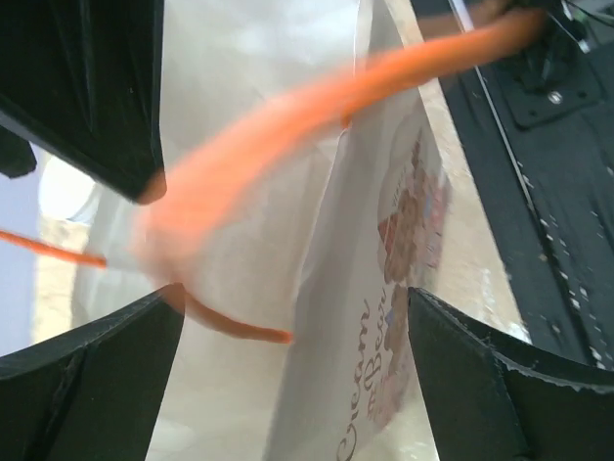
Q1. Find the real distance, not the image one, between the spot at pixel (434, 110) and the spot at pixel (20, 435).
Options: 42 centimeters | 81 centimeters | 303 centimeters | 156 centimeters
A1. 42 centimeters

Q2. Estimate the distance that separates the spot at pixel (501, 154) and the spot at pixel (463, 186).
Options: 3 centimeters | 6 centimeters | 5 centimeters
A2. 5 centimeters

Q3. the spot at pixel (501, 154) further from lens than the spot at pixel (20, 435)
Options: No | Yes
A3. Yes

Q4. How much is the distance from the spot at pixel (606, 150) to the spot at pixel (588, 345)?
Options: 5 centimeters | 16 centimeters | 9 centimeters
A4. 16 centimeters

Q5. Of the two, the spot at pixel (463, 186) and the spot at pixel (588, 345), which is closest to the camera?
Options: the spot at pixel (588, 345) | the spot at pixel (463, 186)
A5. the spot at pixel (588, 345)

Q6. Tell me the distance from the viewpoint to the spot at pixel (434, 110).
Options: 89 centimeters | 60 centimeters | 40 centimeters | 133 centimeters
A6. 40 centimeters

